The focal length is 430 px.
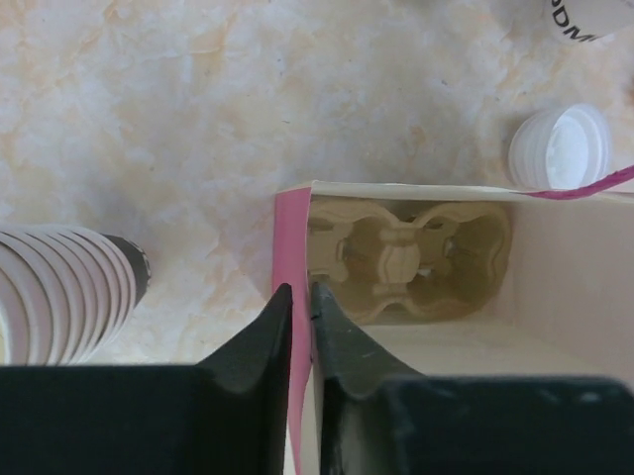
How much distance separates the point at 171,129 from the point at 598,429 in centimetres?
39.7

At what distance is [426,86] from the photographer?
0.412 meters

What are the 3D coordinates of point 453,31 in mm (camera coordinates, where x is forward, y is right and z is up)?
(413, 130, 198)

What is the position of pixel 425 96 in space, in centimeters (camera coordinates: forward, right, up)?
(41.2, 10.3, 13.5)

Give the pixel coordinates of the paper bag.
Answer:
(588, 287)

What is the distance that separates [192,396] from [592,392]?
31 mm

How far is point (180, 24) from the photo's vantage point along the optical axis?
37.8cm

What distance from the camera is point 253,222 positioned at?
1.296 feet

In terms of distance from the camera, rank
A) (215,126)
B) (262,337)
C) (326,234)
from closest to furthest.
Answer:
(262,337) < (326,234) < (215,126)

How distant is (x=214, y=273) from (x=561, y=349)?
0.285 metres

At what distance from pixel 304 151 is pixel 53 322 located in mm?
267

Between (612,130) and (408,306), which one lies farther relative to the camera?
(612,130)

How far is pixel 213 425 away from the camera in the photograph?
33 millimetres

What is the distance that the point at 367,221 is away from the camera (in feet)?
1.173

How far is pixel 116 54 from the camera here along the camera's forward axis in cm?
37.2

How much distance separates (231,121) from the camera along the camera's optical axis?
388mm

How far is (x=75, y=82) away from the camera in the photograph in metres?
0.368

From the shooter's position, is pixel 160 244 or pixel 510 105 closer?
pixel 160 244
